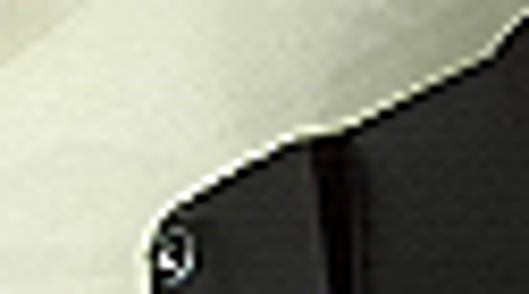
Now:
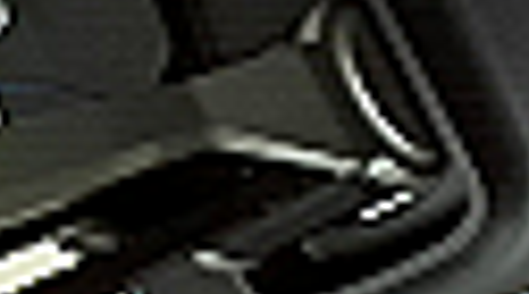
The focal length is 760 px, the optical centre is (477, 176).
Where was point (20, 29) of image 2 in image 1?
[202, 282]
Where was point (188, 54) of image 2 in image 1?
out of view
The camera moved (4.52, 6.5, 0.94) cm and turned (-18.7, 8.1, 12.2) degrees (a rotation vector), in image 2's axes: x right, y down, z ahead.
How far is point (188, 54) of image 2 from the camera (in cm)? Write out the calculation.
Match in image 1: out of view, so can't triangulate
Depth by eye ≈ 59.2 cm
